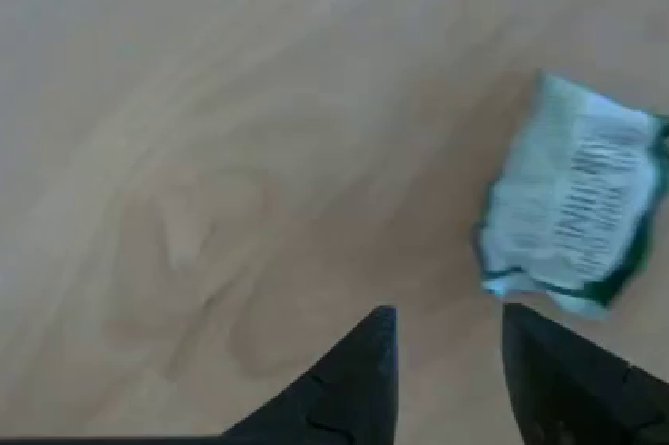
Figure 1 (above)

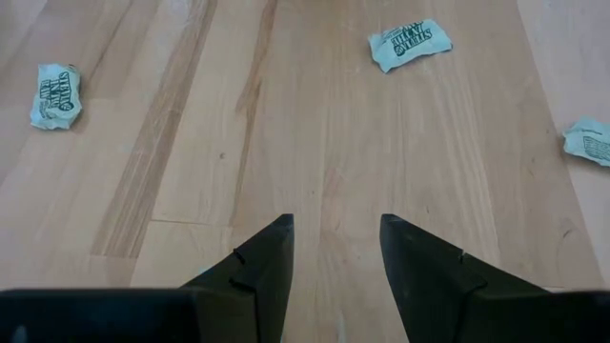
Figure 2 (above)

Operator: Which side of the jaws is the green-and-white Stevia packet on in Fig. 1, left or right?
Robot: right
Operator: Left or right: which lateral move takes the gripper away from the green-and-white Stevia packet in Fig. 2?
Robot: right
